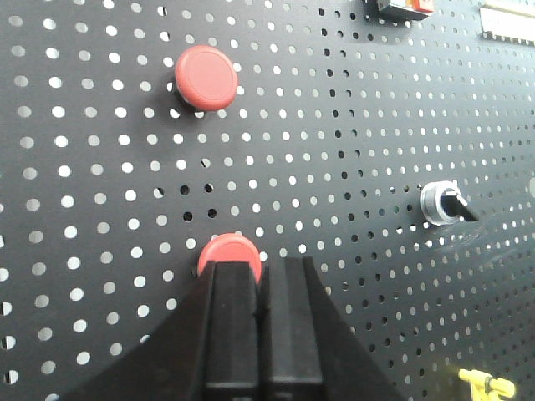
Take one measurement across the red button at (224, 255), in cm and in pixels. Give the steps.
Real size ≈ 3.6 cm
Edge pixels: (201, 252), (261, 260)
Size in pixels = sqrt((261 - 201)^2 + (260 - 252)^2) = 61 px
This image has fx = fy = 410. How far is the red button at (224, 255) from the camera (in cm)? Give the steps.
Depth = focal length * real size / size in pixels = 410 * 3.6 / 61 = 24.2 cm
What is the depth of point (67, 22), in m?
0.223
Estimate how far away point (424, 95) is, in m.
0.363
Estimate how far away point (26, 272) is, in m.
0.200
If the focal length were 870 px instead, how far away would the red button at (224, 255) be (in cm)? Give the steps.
Depth = focal length * real size / size in pixels = 870 * 3.6 / 61 = 51.3 cm
